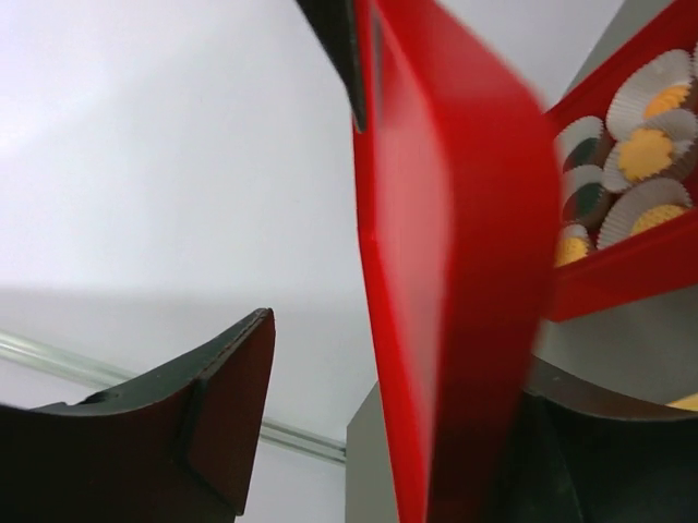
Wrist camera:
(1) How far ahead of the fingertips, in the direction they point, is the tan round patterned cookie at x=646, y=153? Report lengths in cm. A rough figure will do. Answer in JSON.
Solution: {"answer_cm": 21}
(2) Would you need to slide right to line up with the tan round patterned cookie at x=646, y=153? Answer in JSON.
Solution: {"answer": true}
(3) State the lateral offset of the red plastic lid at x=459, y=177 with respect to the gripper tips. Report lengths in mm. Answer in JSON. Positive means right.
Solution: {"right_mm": 12}
